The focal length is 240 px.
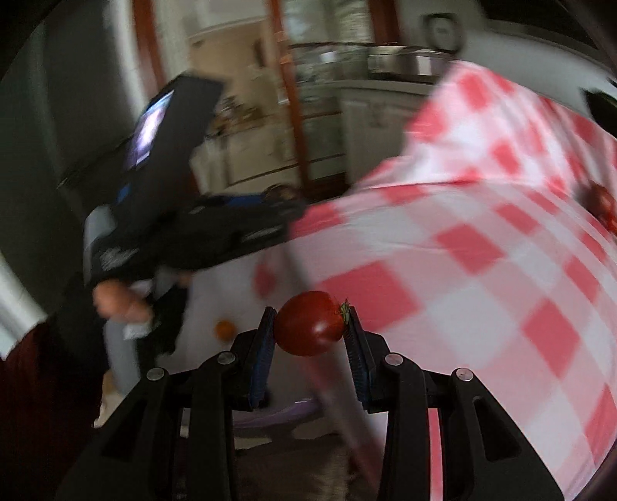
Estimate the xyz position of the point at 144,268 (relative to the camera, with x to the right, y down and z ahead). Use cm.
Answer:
(-7.8, 0.6, 9.2)

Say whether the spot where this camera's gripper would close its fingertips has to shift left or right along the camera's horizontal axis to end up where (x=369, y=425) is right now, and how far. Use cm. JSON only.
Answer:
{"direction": "right", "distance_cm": 3.0}

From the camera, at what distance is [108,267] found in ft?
0.255

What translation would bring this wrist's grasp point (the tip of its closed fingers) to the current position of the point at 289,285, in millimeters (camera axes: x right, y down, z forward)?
(-21, -10, 88)

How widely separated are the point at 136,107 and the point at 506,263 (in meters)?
1.530

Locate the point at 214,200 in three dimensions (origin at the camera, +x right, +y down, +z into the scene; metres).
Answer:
(-0.084, -0.049, 0.195)

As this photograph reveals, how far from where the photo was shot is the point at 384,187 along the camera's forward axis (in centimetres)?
25.8

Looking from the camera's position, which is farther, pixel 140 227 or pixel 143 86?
pixel 143 86

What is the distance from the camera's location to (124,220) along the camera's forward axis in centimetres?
8.5

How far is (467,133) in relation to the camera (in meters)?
0.237

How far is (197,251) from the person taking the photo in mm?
103

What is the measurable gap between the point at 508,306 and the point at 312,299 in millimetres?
149

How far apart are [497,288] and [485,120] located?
0.836 feet

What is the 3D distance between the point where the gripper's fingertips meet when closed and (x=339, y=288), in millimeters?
46

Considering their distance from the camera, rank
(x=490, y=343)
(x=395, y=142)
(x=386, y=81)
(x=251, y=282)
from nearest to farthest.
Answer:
(x=490, y=343)
(x=251, y=282)
(x=386, y=81)
(x=395, y=142)

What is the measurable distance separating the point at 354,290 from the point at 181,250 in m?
0.116

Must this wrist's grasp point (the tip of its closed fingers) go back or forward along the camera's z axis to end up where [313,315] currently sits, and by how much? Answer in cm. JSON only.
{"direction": "back", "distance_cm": 2.7}

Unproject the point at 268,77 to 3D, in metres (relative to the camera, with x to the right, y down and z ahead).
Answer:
(-0.418, -1.768, 1.837)

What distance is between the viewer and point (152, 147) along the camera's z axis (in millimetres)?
82

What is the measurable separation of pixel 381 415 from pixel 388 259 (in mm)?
117

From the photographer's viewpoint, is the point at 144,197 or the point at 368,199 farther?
the point at 368,199

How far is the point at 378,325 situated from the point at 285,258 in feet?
0.359

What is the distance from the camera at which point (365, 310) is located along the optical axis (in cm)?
15.2

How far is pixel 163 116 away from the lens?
79mm

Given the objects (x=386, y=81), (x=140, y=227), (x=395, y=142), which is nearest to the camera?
(x=140, y=227)

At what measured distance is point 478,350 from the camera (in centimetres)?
11.3
